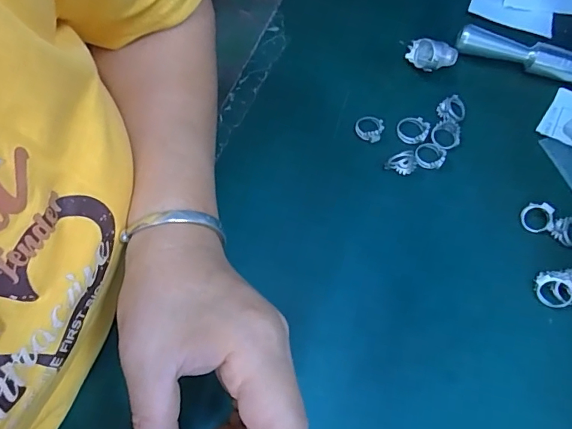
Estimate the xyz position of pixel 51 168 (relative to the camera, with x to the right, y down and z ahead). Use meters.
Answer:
(-0.093, -0.018, 0.166)

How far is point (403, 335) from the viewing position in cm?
28.1

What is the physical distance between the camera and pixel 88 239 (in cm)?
18.7

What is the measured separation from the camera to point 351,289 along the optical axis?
28.9 centimetres

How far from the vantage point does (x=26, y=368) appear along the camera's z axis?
0.183 m

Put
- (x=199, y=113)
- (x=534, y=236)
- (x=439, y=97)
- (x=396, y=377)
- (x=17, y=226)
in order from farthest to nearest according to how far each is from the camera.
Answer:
(x=439, y=97) > (x=534, y=236) > (x=396, y=377) > (x=199, y=113) > (x=17, y=226)

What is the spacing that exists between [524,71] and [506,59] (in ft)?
0.057

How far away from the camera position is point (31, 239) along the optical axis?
16.4cm

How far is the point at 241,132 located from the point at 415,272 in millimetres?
168

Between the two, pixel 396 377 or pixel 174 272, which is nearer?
pixel 174 272

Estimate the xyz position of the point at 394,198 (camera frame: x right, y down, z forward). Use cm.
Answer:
(8.0, -1.2, 31.8)

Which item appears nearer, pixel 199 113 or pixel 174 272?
pixel 174 272

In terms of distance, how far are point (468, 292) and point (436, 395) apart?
72 millimetres

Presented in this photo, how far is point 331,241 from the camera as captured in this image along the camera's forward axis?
0.306m

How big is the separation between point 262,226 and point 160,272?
5.21 inches

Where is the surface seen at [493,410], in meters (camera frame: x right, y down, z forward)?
(0.129, 0.122, 0.269)

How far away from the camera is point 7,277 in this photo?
0.164 meters

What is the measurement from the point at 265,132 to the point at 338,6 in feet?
0.485

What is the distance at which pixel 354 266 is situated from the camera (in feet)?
0.974

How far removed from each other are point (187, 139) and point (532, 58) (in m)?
0.292

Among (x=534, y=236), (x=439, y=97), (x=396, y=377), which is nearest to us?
(x=396, y=377)

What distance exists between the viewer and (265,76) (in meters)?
0.352

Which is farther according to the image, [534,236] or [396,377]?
[534,236]
